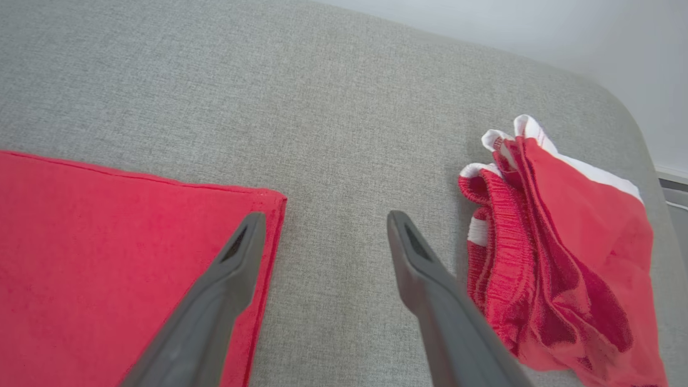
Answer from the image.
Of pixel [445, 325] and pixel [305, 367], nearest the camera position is pixel [445, 325].
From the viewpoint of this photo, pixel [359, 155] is 9 inches away.
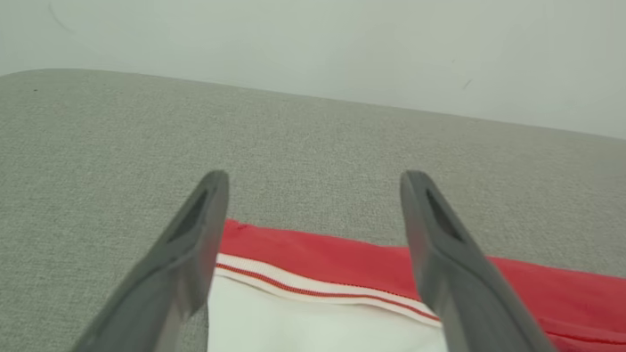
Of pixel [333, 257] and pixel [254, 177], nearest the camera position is pixel [333, 257].
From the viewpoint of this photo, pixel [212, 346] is 8 inches away.
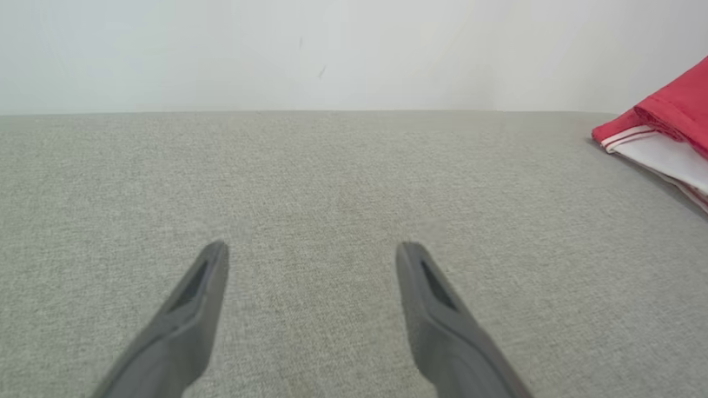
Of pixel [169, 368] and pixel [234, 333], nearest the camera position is pixel [169, 368].
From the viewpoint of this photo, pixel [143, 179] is 9 inches away.
